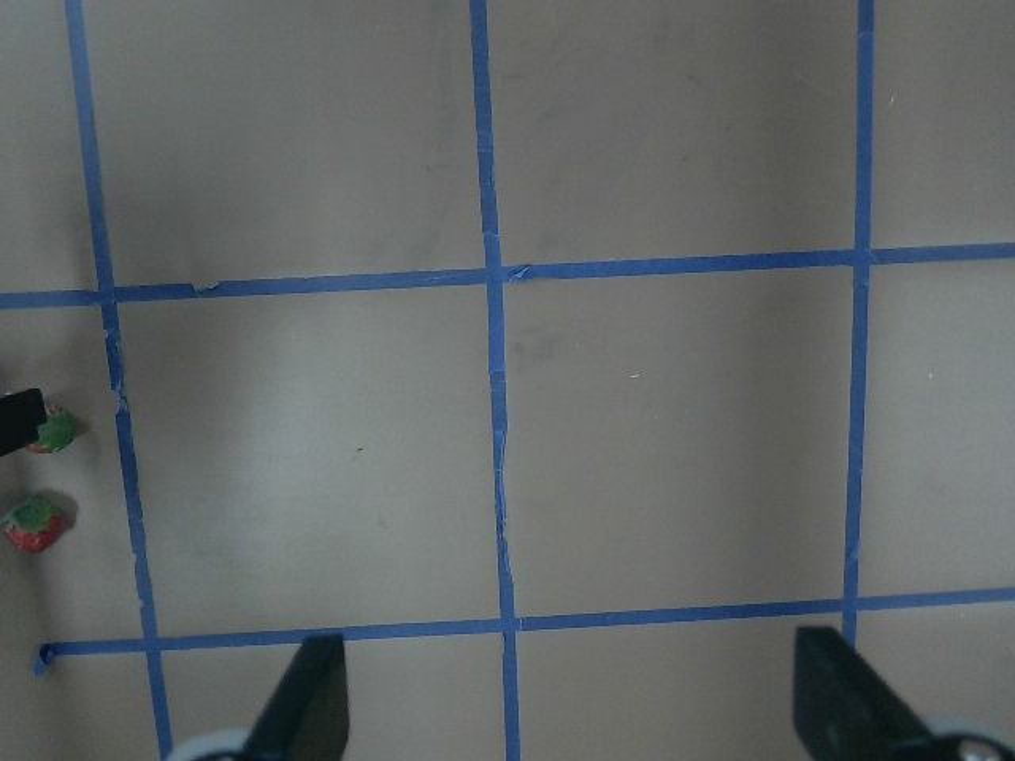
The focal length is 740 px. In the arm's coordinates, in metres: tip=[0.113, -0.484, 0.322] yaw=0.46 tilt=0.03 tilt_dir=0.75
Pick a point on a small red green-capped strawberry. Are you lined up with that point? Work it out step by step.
Small red green-capped strawberry: pixel (34, 523)
Spot straight below the gripper: (518, 424)
Offset right in the image ≈ -0.312 m
Offset up in the image ≈ -0.054 m
Image right, in the arm's axes = (cos(yaw), sin(yaw)) = (cos(0.46), sin(0.46)) = (0.896, 0.444)
Image up, in the arm's axes = (-sin(yaw), cos(yaw)) = (-0.444, 0.896)
Move = offset right * image right + offset up * image up = -0.312 * (0.896, 0.444) + (-0.054) * (-0.444, 0.896) = (-0.256, -0.187) m
New position = tip + move = (0.113, -0.484) + (-0.256, -0.187) = (-0.143, -0.671) m
Distance to move = sqrt((-0.256)^2 + (-0.187)^2) = 0.317 m
Lined up (within 0.02 m)? 0.317 >= 0.02, so no
